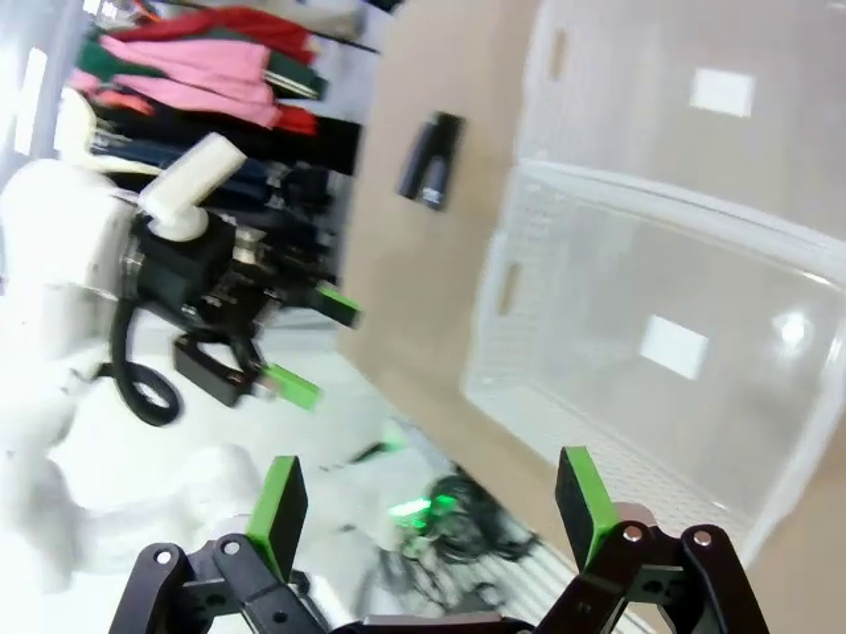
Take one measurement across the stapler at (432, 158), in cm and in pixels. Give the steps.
Real size ~ 5.2 cm
Edges: (411, 151), (453, 165)
Apparent size = sqrt((453 - 411)**2 + (165 - 151)**2) = 44 px
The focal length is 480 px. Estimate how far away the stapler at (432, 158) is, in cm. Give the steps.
Distance = focal length * real size / apparent size = 480 * 5.2 / 44 = 56.7 cm
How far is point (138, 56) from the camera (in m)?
1.153
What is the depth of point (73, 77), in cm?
111.4
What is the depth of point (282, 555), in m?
0.101
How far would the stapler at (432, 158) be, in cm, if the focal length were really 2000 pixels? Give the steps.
Distance = focal length * real size / apparent size = 2000 * 5.2 / 44 = 236.4 cm
